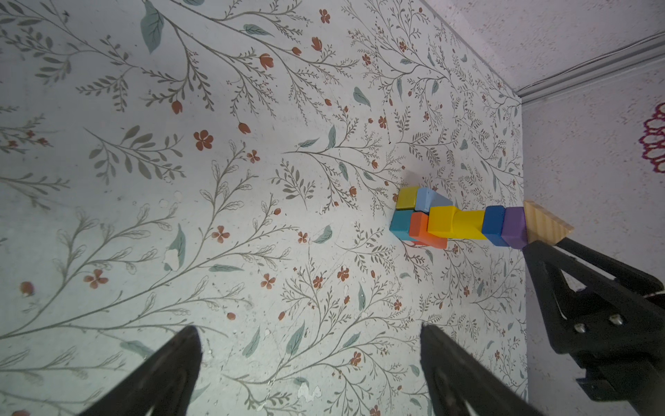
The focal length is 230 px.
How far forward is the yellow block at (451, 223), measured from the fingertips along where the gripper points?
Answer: 16.7 cm
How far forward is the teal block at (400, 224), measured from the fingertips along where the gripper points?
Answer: 20.4 cm
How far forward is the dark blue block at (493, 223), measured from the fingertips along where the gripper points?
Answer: 13.7 cm
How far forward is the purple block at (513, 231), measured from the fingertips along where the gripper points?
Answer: 12.2 cm
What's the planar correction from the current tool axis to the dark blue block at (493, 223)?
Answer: Right: 18.3 cm, down: 3.1 cm
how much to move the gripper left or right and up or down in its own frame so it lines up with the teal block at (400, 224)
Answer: Right: 11.9 cm, down: 7.2 cm
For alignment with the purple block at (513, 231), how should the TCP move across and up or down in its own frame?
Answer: Right: 19.2 cm, down: 3.1 cm
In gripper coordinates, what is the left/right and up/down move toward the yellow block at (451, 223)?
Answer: Right: 16.1 cm, down: 4.9 cm
